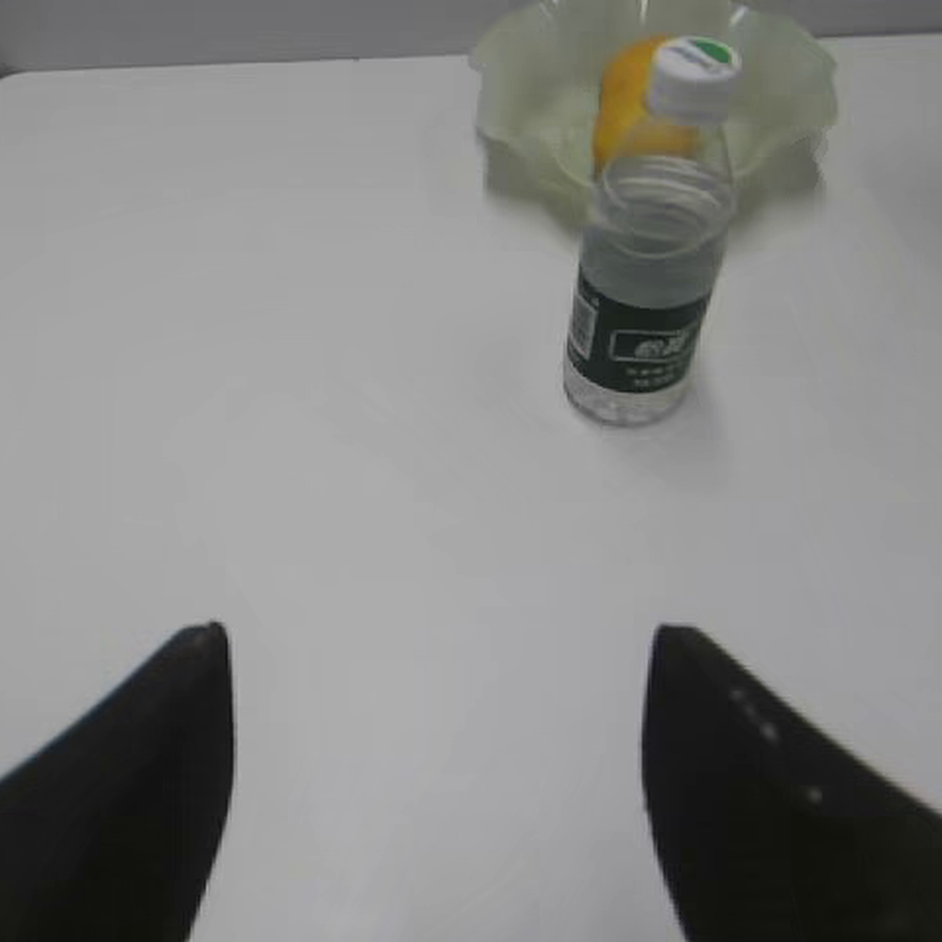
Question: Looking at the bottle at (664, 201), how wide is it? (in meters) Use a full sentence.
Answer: Measured across, the bottle at (664, 201) comes to 0.05 meters.

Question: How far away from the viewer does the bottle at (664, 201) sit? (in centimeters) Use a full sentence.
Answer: From where the picture was taken, the bottle at (664, 201) is about 36 centimeters away.

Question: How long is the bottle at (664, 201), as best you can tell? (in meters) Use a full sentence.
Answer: The estimated length of the bottle at (664, 201) is 0.17 meters.

